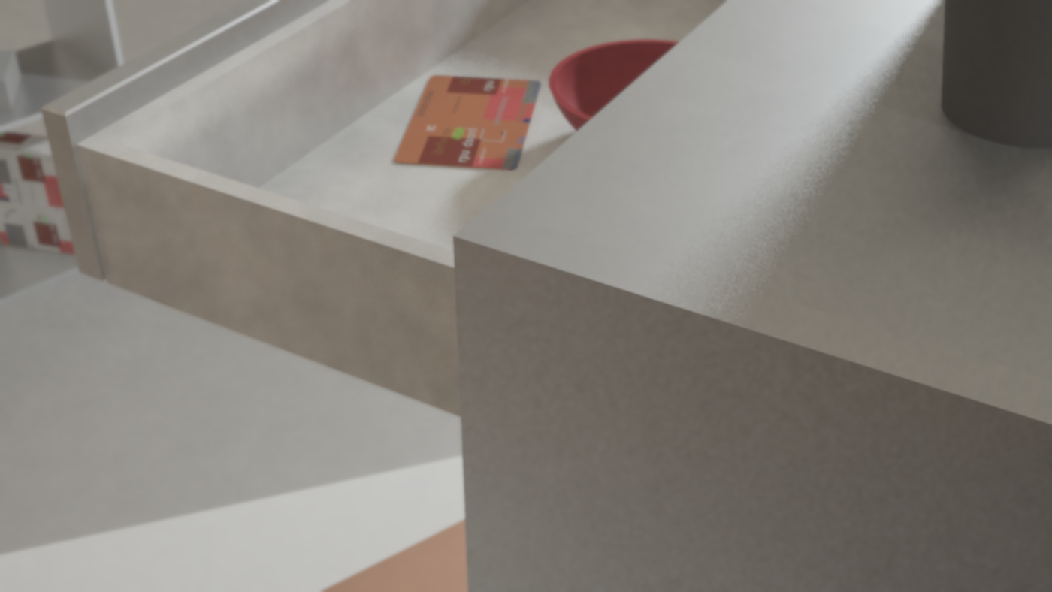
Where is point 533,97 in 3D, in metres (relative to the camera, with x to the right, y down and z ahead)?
(0.004, -0.093, 0.630)

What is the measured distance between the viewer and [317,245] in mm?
440

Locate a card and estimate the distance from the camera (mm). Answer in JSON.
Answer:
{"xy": [470, 122], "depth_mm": 610}

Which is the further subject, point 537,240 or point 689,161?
point 689,161

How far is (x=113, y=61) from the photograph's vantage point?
234.6 centimetres

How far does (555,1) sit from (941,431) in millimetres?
457

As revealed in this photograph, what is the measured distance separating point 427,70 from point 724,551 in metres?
0.35

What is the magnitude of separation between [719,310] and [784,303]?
17 mm

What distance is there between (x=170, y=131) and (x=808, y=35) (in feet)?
0.78

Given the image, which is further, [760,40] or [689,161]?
[760,40]

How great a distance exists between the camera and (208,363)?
223.5 cm

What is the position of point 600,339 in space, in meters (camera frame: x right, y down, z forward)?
(0.020, 0.012, 0.361)

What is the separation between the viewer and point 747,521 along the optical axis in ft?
1.20

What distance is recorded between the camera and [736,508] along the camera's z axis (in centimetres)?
36.7

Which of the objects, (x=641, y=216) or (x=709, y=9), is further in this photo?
(x=709, y=9)

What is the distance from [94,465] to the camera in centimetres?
203.2

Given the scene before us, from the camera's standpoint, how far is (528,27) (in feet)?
2.29

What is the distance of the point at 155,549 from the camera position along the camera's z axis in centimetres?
92.4
